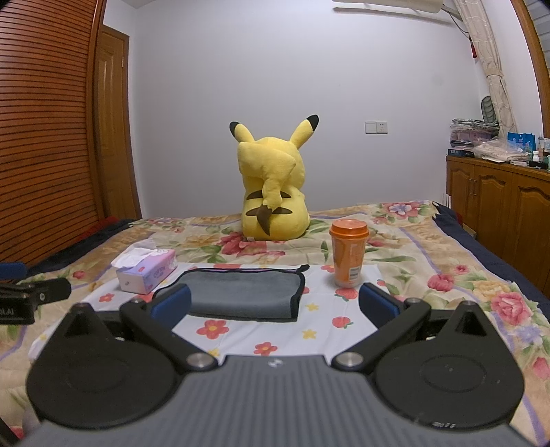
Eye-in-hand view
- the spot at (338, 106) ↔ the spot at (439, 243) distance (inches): 52
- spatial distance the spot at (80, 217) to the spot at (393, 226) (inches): 51
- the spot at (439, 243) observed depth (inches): 28
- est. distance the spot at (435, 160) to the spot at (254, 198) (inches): 61
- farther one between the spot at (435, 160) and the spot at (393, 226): spot at (435, 160)
